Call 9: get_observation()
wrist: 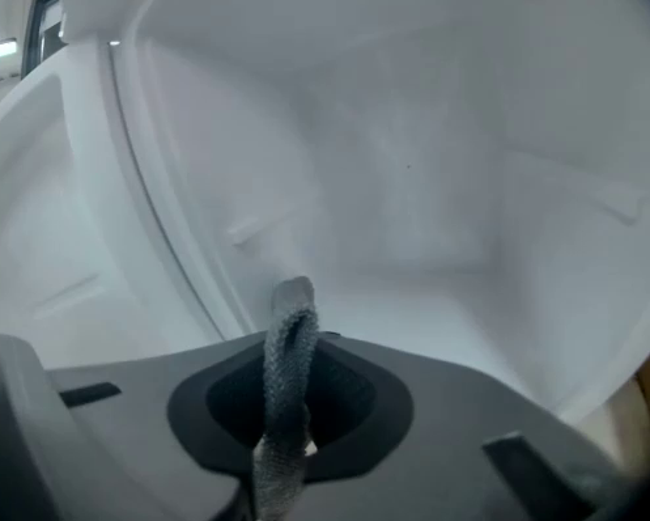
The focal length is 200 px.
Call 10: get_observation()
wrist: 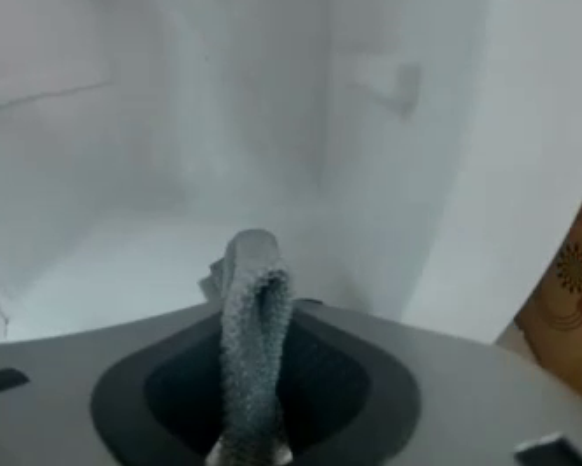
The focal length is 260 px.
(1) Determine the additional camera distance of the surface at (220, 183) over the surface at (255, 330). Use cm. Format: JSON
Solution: {"estimate_cm": 11.9}
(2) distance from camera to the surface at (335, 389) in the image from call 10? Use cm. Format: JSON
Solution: {"estimate_cm": 7.8}
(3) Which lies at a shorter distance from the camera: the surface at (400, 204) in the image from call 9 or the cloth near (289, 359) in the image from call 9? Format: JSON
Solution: {"estimate": "cloth near (289, 359) in the image from call 9"}
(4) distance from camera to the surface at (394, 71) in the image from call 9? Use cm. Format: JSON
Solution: {"estimate_cm": 12.3}
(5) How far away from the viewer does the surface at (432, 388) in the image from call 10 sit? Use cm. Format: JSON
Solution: {"estimate_cm": 5.8}
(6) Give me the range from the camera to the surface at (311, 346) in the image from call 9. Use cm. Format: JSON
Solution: {"estimate_cm": 9.0}
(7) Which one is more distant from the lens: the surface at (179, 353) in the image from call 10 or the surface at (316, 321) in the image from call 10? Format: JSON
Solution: {"estimate": "surface at (316, 321) in the image from call 10"}
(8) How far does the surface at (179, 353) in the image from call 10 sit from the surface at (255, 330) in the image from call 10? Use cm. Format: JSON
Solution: {"estimate_cm": 3.1}
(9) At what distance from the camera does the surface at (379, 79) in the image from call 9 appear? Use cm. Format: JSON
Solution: {"estimate_cm": 13.0}
